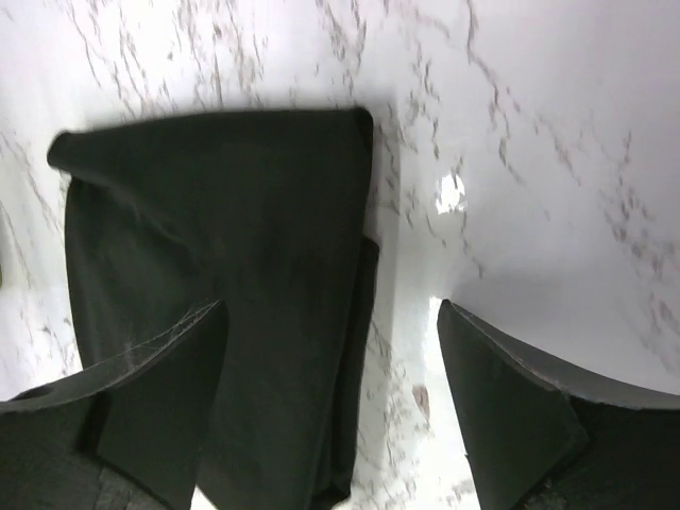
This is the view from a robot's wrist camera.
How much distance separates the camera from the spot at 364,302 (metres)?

around 0.169 metres

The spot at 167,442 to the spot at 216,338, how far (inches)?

around 1.6 inches

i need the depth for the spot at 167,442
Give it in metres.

around 0.096 metres

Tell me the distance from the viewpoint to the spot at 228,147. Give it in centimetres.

around 17.3 centimetres

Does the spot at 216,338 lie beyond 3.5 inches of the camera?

yep

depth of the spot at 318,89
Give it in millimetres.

around 161 millimetres

